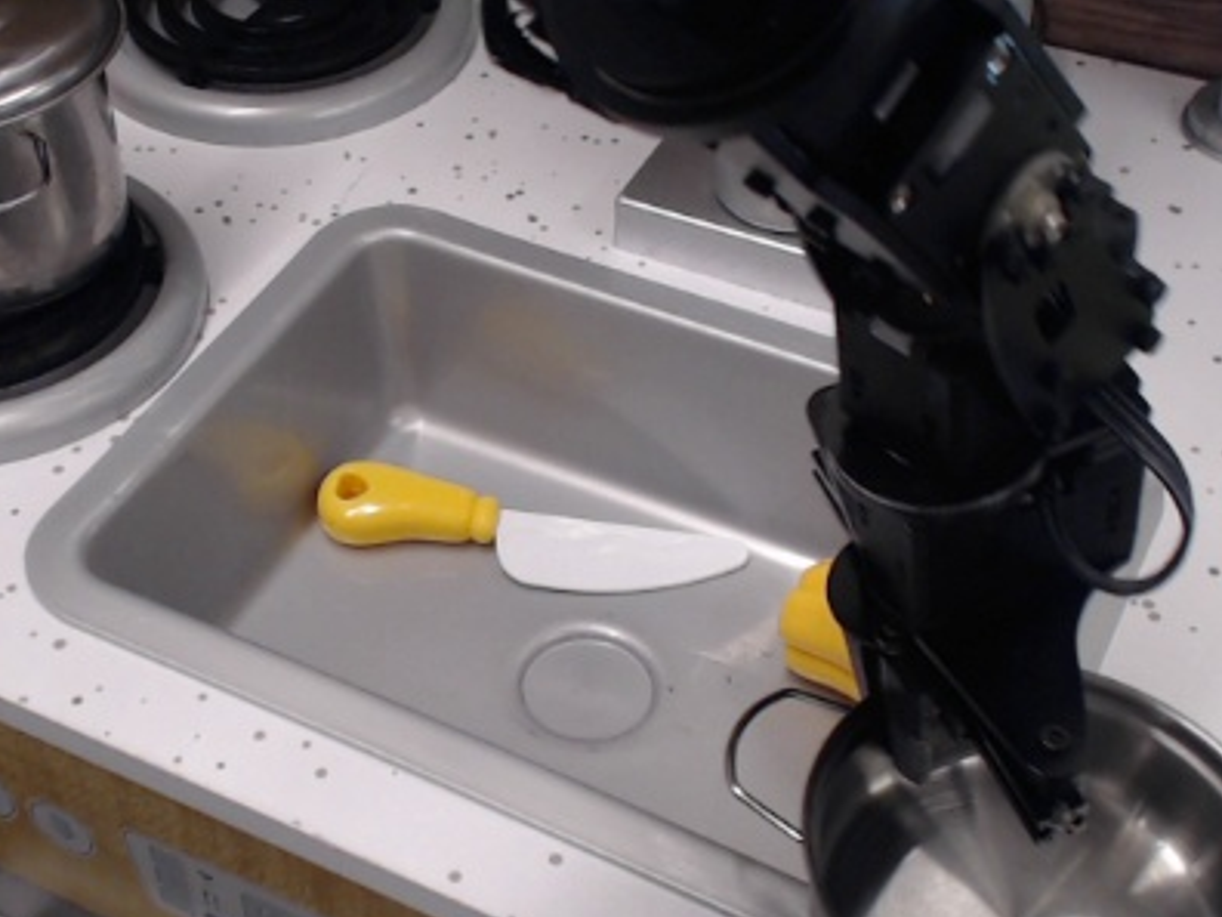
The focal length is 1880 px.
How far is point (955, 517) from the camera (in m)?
0.326
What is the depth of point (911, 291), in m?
0.310
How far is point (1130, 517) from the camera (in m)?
0.354
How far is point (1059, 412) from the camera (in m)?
0.314
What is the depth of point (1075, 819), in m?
0.358
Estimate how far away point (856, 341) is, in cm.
31.7
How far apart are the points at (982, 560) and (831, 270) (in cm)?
6.6
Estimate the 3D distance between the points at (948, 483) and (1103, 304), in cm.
4.1
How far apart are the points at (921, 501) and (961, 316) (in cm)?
3.7
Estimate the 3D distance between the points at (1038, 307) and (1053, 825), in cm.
11.9
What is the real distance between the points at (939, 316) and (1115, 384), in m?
0.050
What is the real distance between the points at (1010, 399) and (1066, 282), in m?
0.033
